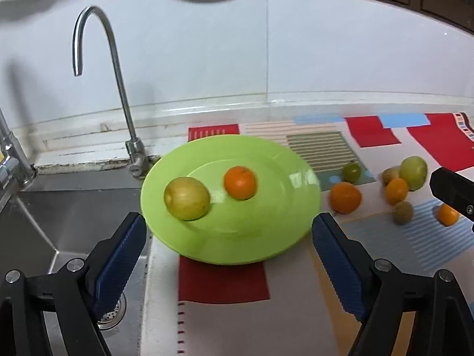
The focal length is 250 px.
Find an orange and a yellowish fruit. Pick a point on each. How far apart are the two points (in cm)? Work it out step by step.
Orange: pixel (346, 198), depth ≈ 25.2 cm
Yellowish fruit: pixel (186, 196), depth ≈ 24.6 cm
Difference across the image ≈ 17.6 cm
Depth difference = 25.2 − 24.6 = 0.6 cm
Straight-line distance = √(difference across the image² + depth difference²) = √(17.6² + 0.6²) = 17.6 cm
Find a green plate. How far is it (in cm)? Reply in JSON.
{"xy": [255, 229], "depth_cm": 25.4}
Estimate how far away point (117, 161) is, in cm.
39.1
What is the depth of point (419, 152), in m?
0.355
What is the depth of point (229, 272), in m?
0.216
